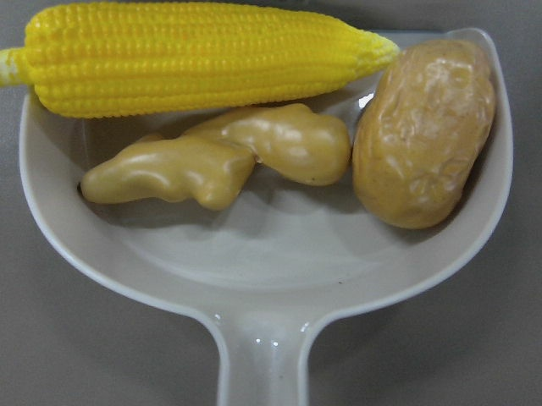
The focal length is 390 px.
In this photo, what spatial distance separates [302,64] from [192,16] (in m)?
0.056

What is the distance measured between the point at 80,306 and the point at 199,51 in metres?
0.141

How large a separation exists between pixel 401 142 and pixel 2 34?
0.790ft

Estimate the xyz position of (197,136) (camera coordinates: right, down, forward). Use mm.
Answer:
(-37, -34, 196)

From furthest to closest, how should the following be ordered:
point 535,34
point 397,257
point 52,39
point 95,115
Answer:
1. point 535,34
2. point 397,257
3. point 95,115
4. point 52,39

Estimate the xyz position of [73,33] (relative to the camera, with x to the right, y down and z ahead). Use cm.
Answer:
(-8.3, -7.2, 16.4)

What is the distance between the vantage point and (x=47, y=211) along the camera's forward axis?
0.174 meters

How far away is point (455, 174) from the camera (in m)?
0.175

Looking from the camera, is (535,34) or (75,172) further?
(535,34)

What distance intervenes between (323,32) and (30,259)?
19.1cm

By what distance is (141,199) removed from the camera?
0.705 feet

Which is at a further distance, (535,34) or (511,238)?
(535,34)

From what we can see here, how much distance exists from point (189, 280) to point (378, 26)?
0.187 metres

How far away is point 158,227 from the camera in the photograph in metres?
0.212

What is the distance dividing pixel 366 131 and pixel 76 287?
166 millimetres

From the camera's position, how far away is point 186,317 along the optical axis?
0.202 meters

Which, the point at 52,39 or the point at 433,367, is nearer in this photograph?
the point at 52,39

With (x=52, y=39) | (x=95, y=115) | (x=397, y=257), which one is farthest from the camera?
(x=397, y=257)

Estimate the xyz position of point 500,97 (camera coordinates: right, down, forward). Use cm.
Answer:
(11.0, -5.2, 18.8)

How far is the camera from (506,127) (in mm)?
189

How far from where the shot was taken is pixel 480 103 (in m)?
0.171

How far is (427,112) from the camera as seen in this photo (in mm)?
171

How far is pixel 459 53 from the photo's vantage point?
175mm
